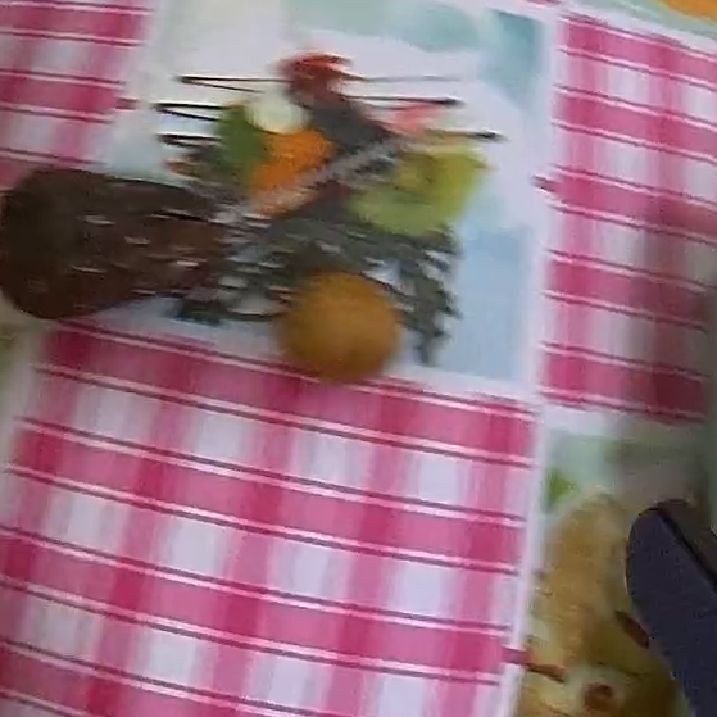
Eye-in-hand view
Prompt: How far apart are the pink checked tablecloth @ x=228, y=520 and the small round tan fruit @ x=341, y=327 in real space, point to point?
Response: Around 0.051 m, point to point.

Prompt: What does the small round tan fruit @ x=341, y=327 measure across?
Response: Just about 0.028 m.

Prompt: What is the depth value of the small round tan fruit @ x=341, y=327?
Response: Looks like 0.174 m.

Prompt: How far off is the dark brown scaly fruit @ x=94, y=252 from whoever took this picture?
Response: It's about 0.172 m away.

